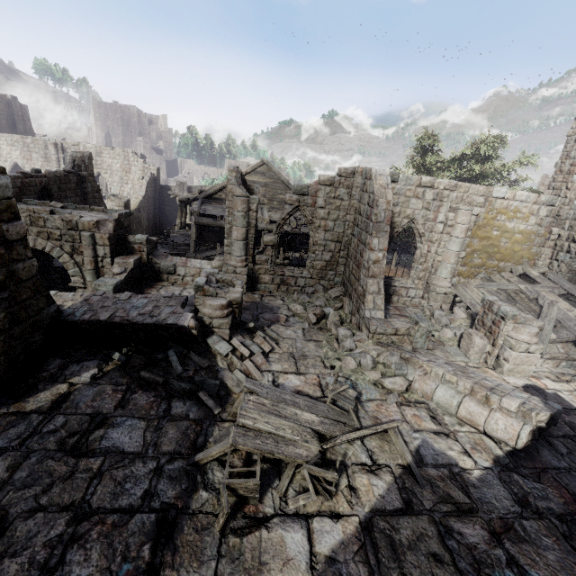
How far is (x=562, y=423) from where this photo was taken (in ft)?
25.4

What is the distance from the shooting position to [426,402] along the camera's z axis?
789cm

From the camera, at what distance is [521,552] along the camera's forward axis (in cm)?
474

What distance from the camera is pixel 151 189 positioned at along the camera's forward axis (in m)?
32.8

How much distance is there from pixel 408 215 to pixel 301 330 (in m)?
7.45

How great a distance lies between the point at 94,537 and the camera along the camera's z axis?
4184 mm

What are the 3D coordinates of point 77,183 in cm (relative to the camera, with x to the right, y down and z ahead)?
(-1369, -683, 1877)

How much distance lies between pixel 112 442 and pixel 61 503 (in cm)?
116

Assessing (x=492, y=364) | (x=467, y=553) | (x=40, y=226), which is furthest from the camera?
(x=40, y=226)

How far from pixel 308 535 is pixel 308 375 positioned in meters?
4.02

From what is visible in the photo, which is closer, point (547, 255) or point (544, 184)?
point (547, 255)

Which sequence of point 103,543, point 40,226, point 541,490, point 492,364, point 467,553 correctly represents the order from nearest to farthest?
point 103,543 → point 467,553 → point 541,490 → point 492,364 → point 40,226

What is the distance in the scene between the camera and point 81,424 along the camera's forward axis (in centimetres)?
594

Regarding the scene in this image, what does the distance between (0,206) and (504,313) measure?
13.9 meters

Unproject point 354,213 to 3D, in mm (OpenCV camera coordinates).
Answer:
(2948, -3309, 12836)

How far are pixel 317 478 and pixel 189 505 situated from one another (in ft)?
7.48

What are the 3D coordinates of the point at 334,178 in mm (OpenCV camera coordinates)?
(1999, -4716, 12422)

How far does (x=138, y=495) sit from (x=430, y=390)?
23.3ft

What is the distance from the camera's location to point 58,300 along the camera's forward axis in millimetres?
8883

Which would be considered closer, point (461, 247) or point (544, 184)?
point (461, 247)

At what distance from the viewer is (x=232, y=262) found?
42.4 ft

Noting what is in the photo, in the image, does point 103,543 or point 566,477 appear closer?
point 103,543

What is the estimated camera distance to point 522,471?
6199mm
